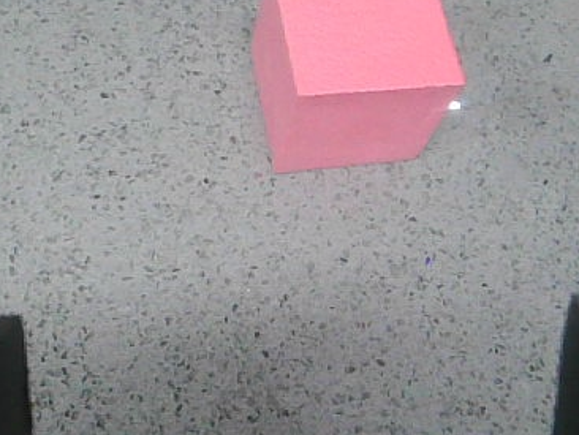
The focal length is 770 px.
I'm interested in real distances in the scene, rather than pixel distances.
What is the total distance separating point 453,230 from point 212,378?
0.359ft

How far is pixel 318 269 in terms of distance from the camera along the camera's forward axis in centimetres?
29.0

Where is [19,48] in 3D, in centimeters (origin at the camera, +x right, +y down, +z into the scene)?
(-10.7, -6.7, 30.7)

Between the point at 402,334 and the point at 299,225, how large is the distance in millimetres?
55

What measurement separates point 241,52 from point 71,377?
0.477ft

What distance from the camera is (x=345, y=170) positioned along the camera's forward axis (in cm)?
30.8

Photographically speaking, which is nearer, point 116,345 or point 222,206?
point 116,345

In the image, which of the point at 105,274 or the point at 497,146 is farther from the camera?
the point at 497,146

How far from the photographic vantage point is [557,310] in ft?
0.98

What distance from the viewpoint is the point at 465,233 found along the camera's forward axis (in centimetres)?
30.5

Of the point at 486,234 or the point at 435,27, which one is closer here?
the point at 435,27

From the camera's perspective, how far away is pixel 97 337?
0.27 meters

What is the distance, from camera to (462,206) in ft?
1.01

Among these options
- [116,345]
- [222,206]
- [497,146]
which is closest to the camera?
[116,345]

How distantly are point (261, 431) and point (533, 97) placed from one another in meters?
0.18

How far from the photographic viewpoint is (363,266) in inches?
11.53

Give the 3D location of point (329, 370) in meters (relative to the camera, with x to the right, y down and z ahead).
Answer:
(0.014, 0.054, 0.276)

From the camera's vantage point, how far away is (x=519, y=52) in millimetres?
344

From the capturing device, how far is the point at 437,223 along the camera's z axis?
0.30m

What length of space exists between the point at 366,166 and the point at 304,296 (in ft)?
0.20

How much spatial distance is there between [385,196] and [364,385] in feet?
0.24

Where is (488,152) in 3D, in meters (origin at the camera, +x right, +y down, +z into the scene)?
(0.082, -0.027, 0.321)

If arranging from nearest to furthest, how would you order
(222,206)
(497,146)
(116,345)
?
(116,345) → (222,206) → (497,146)
